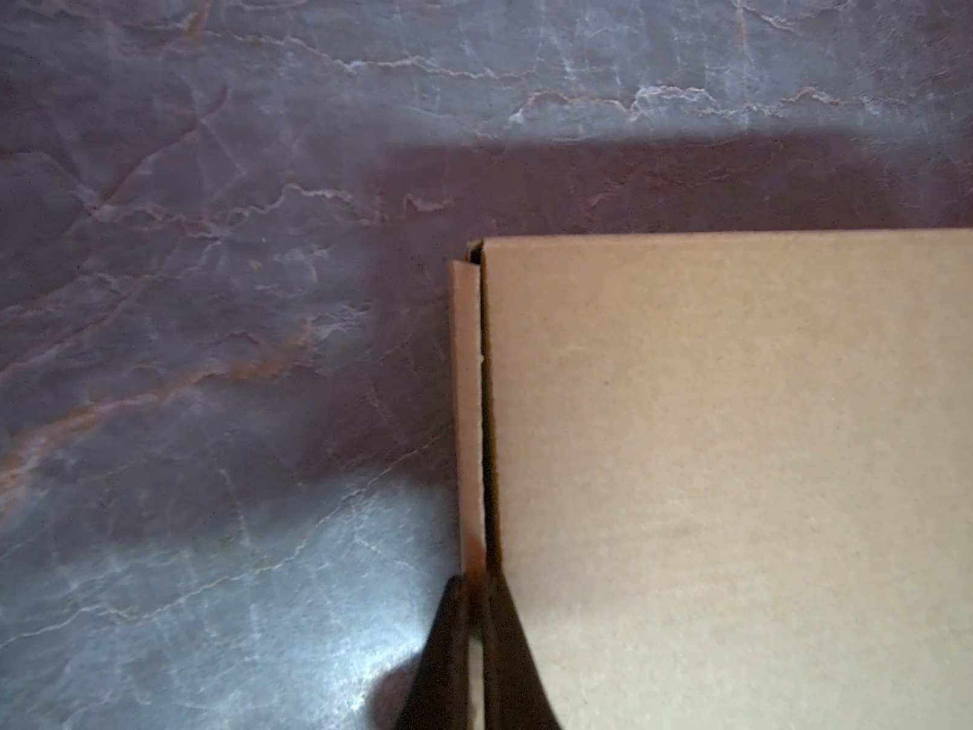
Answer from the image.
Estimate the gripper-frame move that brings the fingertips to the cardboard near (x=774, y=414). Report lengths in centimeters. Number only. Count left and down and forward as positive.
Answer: -7.9, -2.9, +2.7
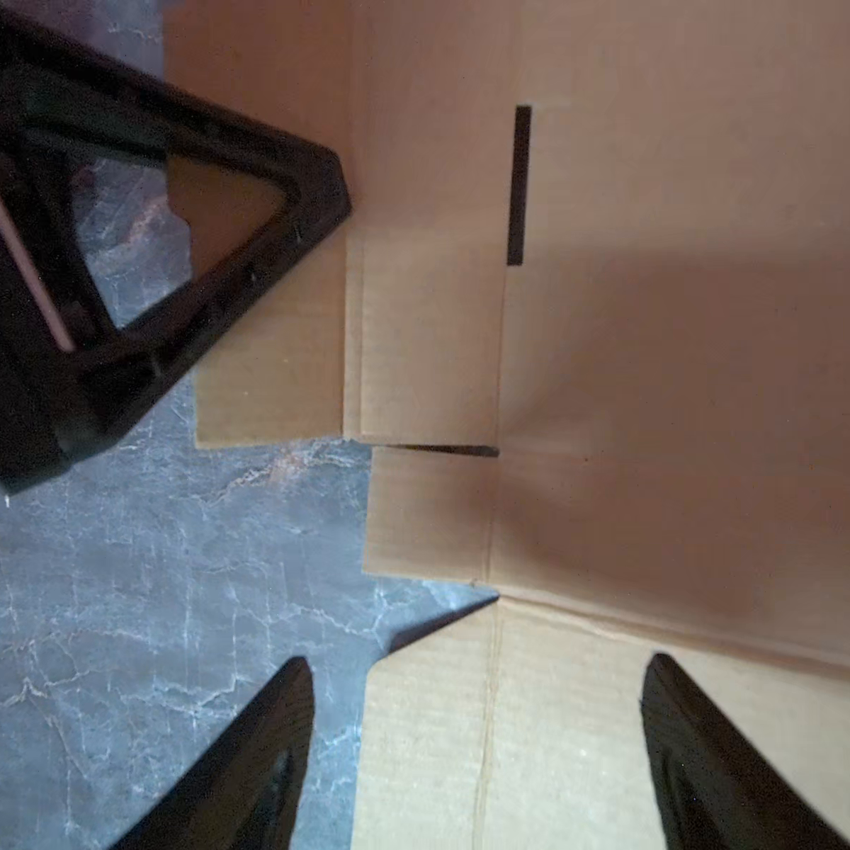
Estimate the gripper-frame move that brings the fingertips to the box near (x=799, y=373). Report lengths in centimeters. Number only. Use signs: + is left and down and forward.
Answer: -8.5, -4.1, +5.0
